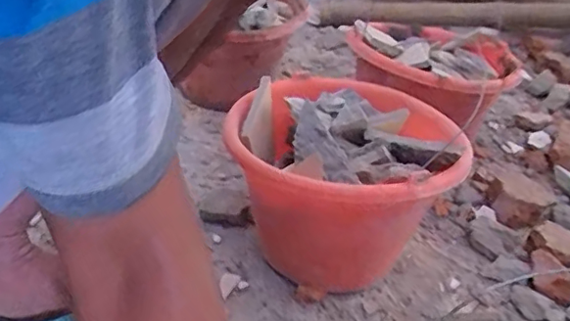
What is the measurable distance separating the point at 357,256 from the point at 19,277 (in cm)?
32.0

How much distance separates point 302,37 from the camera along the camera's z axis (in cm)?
107.6

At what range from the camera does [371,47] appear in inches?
27.21

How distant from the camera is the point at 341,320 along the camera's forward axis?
1.920 feet

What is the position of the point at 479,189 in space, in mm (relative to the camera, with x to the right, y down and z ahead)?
(267, 40, 777)

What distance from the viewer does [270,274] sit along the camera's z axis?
0.622m

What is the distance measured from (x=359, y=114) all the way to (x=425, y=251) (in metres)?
0.209

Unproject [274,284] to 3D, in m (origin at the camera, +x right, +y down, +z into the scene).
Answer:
(-0.011, 0.134, 0.613)

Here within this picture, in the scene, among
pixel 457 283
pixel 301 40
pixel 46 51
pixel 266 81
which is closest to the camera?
pixel 46 51

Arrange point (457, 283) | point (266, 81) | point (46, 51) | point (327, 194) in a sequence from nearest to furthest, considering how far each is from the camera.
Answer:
point (46, 51)
point (327, 194)
point (266, 81)
point (457, 283)

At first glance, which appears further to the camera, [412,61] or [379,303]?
[412,61]

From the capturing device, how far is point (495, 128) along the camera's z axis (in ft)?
3.012

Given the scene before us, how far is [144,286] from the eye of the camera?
0.931ft

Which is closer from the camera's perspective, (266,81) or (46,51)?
(46,51)

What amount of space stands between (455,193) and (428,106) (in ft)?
0.627

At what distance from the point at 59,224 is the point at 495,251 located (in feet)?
1.800

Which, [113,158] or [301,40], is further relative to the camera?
[301,40]

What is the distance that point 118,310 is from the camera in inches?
11.31

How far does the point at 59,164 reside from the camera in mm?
246

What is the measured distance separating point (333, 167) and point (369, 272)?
15.0cm

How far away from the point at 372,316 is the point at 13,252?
35.4 centimetres

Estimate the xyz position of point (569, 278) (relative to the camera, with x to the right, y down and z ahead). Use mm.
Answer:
(321, 133, 637)

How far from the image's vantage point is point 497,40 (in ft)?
2.544
